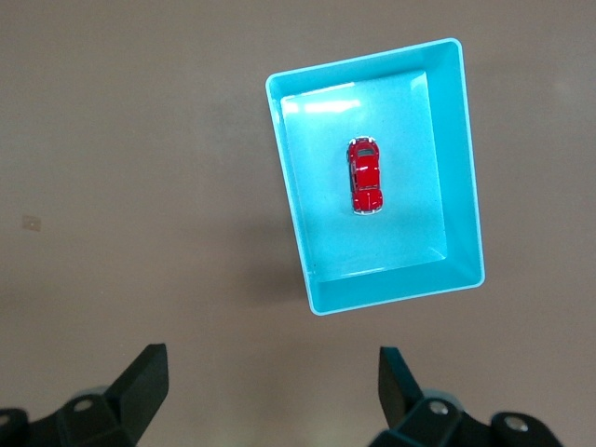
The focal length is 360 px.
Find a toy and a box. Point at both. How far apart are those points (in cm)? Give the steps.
Toy: at (365, 175), depth ≈ 51.9 cm
Box: at (462, 168), depth ≈ 47.5 cm
Offset across the image ≈ 12.1 cm
Depth offset = 51.9 − 47.5 = 4.4 cm
Total distance = √(offset across the image² + depth offset²) = √(12.1² + 4.4²) = 12.9 cm
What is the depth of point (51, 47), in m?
0.528
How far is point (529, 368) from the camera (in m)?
0.612
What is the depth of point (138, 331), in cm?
60.7
